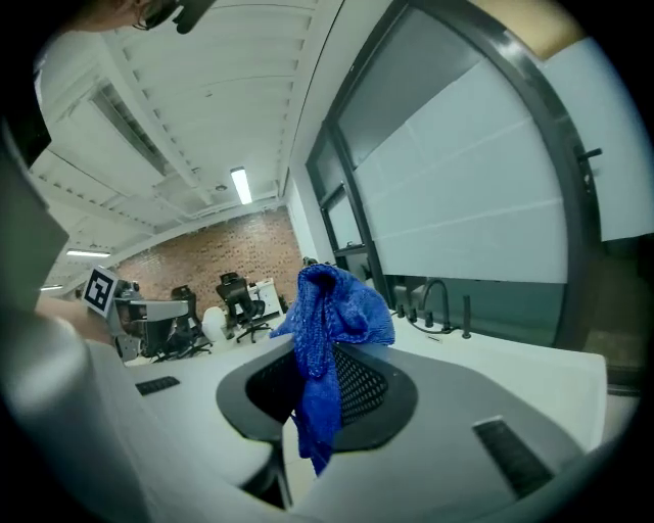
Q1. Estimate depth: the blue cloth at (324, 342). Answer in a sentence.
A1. The distance from the camera to the blue cloth at (324, 342) comes out to 0.10 m.

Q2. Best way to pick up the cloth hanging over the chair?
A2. Pinch a raised fold near the top and lift it straight up so it doesn't snag on the chair back.

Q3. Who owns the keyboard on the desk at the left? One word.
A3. Unknown

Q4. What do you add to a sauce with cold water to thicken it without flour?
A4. Cornstarch

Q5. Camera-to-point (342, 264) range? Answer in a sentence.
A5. Point (342, 264) sits 2.25 m from the camera.

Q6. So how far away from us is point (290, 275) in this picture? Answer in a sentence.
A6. From the viewpoint of this photo, point (290, 275) is 3.18 m away.

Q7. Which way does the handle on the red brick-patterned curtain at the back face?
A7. That's a brick wall at the back, not a curtain, and I can't see a handle on it.

